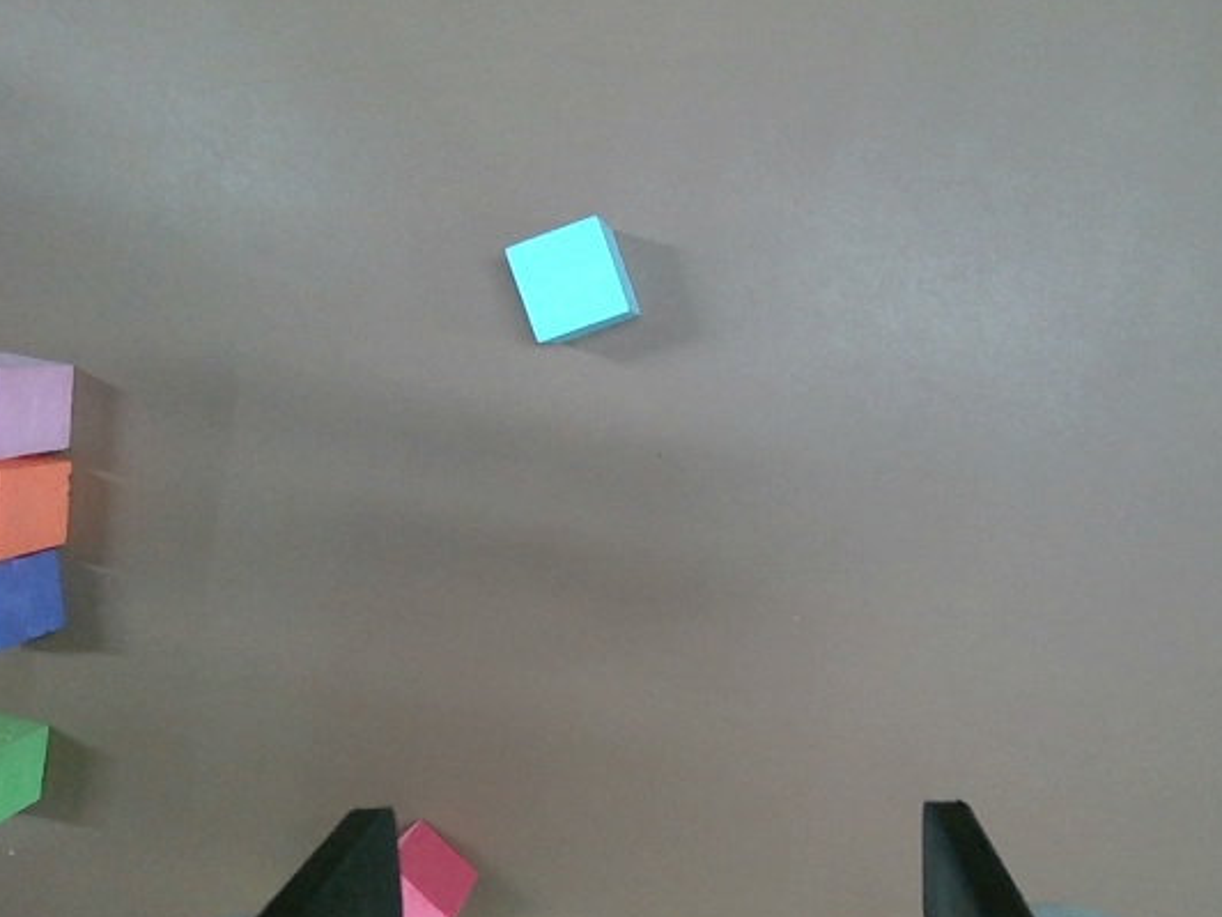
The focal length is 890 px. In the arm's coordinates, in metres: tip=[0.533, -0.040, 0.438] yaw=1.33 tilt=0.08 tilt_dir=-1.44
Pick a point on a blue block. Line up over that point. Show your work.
Blue block: at (570, 274)
Where the gripper would land: (749, 483)
Gap right in the picture ≈ -0.102 m
Gap up in the picture ≈ 0.134 m
Picture right, in the arm's axes = (cos(yaw), sin(yaw)) = (cos(1.33), sin(1.33)) = (0.238, 0.971)
Picture up, in the arm's axes = (-sin(yaw), cos(yaw)) = (-0.971, 0.238)
Move = gap right × picture right + gap up × picture up = -0.102 × (0.238, 0.971) + 0.134 × (-0.971, 0.238) = (-0.154, -0.067) m
Goal = tip + move = (0.533, -0.040) + (-0.154, -0.067) = (0.379, -0.107) m
Length of the move = √((-0.154)² + (-0.067)²) = 0.168 m
Lined up before moving (within 0.02 m)? 0.168 ≥ 0.02, so no
